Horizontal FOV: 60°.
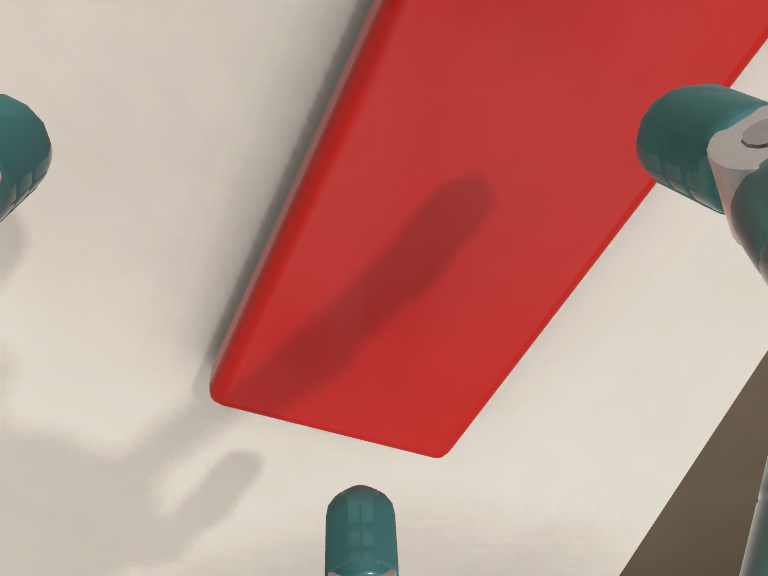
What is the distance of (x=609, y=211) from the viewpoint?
0.596 feet

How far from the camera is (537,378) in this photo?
0.246m

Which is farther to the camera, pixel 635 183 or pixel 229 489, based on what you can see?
pixel 229 489

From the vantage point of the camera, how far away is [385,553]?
0.159 meters

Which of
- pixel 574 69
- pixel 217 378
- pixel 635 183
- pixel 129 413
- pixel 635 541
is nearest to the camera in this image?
pixel 574 69

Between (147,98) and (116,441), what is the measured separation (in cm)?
13.3

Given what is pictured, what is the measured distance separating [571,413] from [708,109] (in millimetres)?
175

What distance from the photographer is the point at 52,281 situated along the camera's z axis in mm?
200

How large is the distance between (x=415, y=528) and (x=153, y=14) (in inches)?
9.08

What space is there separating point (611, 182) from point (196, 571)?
0.803 ft

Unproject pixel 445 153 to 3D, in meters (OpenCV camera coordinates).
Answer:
(0.016, -0.034, 0.166)

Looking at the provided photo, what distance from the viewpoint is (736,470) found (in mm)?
1551

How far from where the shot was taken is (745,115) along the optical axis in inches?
3.90

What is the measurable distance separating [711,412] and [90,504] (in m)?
0.252

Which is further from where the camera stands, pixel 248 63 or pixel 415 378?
pixel 415 378

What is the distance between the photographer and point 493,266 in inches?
7.42

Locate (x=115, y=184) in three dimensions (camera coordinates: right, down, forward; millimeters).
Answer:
(-75, -29, 184)

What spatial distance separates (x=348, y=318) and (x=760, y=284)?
0.480 feet

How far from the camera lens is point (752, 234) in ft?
0.286

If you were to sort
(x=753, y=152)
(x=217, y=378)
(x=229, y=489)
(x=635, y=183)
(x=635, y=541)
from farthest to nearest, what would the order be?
1. (x=635, y=541)
2. (x=229, y=489)
3. (x=217, y=378)
4. (x=635, y=183)
5. (x=753, y=152)

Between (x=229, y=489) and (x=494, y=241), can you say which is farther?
(x=229, y=489)

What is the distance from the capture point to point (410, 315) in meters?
0.196

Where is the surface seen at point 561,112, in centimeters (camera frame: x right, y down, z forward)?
(4.4, -4.3, 16.3)
